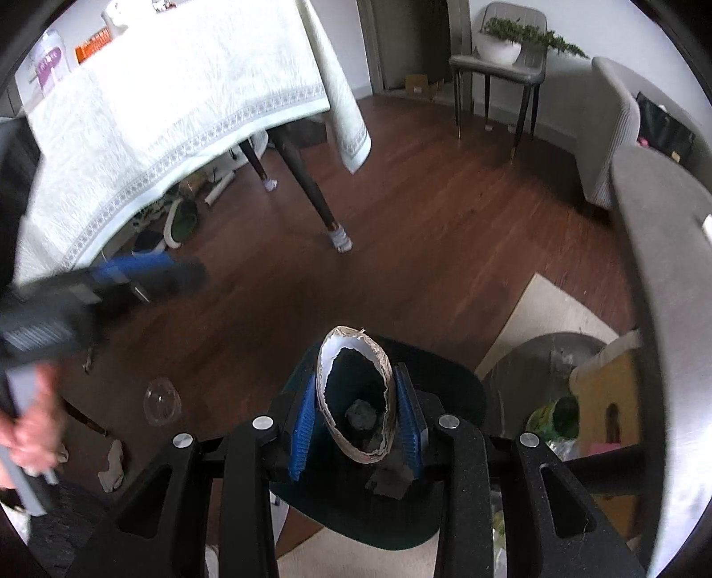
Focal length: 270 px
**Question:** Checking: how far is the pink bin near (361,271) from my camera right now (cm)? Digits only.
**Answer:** No pink bin visible

